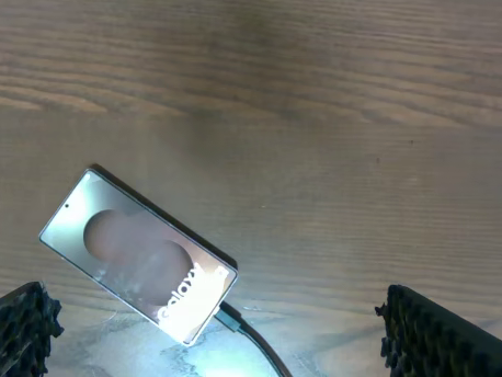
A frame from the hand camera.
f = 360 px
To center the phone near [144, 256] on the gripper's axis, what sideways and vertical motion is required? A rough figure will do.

3 inches left, then 5 inches down

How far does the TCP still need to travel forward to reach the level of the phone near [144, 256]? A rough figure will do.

7 inches

